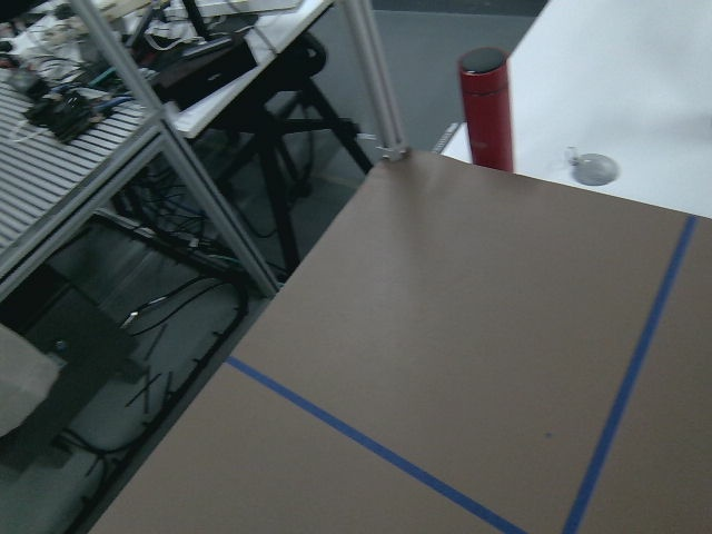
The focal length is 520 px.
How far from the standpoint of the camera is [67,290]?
1192mm

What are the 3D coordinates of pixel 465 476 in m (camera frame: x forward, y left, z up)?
(0.464, -0.099, -0.187)

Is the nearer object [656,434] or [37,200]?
[656,434]

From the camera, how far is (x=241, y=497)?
0.521 metres

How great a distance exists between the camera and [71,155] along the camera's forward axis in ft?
3.397

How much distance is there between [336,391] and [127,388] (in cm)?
121.8

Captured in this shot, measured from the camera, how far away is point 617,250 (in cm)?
55.4

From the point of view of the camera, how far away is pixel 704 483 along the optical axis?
40.2 cm

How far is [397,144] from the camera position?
74.6 centimetres

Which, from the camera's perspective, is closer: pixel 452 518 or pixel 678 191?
pixel 452 518

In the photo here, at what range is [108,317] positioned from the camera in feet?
4.208

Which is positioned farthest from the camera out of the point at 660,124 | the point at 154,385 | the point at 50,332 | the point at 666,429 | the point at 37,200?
the point at 154,385

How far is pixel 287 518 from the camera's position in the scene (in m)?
0.492

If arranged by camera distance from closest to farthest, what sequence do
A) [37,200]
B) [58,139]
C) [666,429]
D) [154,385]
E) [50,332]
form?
[666,429]
[37,200]
[58,139]
[50,332]
[154,385]

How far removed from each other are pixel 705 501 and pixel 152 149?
1.047m

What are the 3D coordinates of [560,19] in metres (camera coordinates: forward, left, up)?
(0.885, -0.351, 0.429)

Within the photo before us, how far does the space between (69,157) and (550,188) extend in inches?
35.94

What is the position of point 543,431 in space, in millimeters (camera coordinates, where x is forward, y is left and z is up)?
(466, -169, -146)

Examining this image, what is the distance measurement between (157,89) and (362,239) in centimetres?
66.7

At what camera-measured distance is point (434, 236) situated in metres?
0.651

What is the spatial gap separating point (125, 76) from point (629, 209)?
87.8cm

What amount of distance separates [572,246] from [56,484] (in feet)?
4.938
